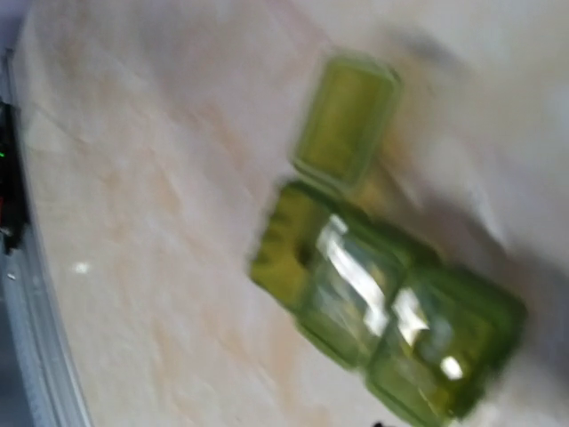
The point at column 548, row 38 vs the point at column 159, row 52, which is nearer the lens?
Answer:
The point at column 548, row 38
Tell me which of the point at column 317, row 299 and the point at column 308, row 89 sits nearer to the lens.
Answer:
The point at column 317, row 299
Which sits in front relative to the camera, the point at column 379, row 166 or the point at column 516, row 165?
Answer:
The point at column 516, row 165
the camera and the point at column 516, row 385 more than 6cm apart? Answer yes or no.
Answer:
Yes
Determine the distance from the point at column 317, row 299 to the point at column 516, row 385.
Answer:
6.2cm
Kindly provide the distance between the point at column 379, row 166 and the point at column 516, row 165.
Answer:
4.6cm
